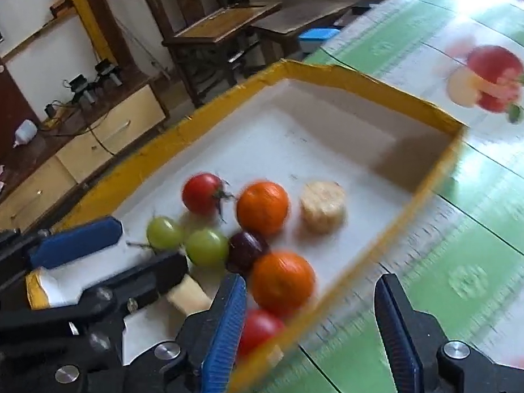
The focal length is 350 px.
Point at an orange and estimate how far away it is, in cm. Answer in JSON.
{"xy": [281, 282], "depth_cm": 17.5}
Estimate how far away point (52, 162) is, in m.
1.342
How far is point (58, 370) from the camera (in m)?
0.062
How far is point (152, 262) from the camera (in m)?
0.138
